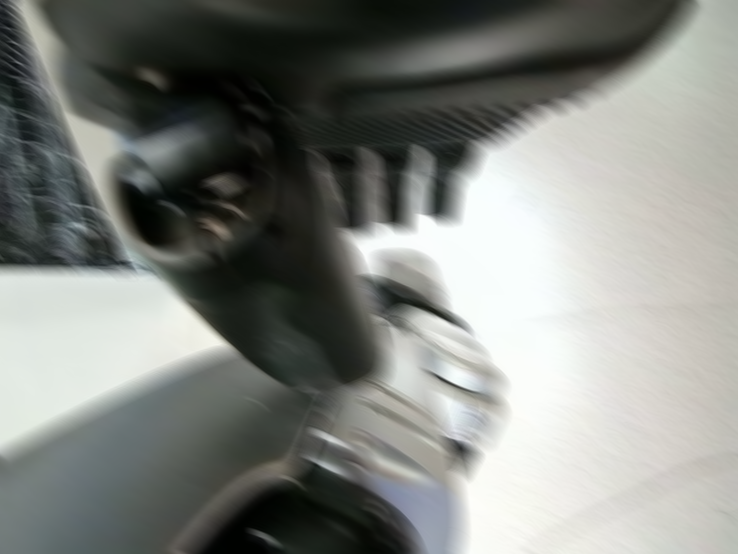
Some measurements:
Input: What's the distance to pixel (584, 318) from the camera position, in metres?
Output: Pixel (584, 318) sits about 0.570 m away.
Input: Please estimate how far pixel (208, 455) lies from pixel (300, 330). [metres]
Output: Somewhere around 0.040 m.
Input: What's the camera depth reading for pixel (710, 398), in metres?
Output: Depth: 0.538 m.
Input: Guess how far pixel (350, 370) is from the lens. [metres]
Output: About 0.086 m.
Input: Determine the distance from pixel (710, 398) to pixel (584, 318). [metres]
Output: About 0.223 m apart.
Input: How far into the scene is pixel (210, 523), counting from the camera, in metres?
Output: Approximately 0.065 m.
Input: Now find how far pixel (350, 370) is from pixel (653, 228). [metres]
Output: They're about 0.653 m apart.
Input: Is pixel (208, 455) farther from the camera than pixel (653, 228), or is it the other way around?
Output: Pixel (653, 228) lies farther out.
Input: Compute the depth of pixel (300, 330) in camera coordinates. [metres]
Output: Roughly 0.067 m from the viewpoint.
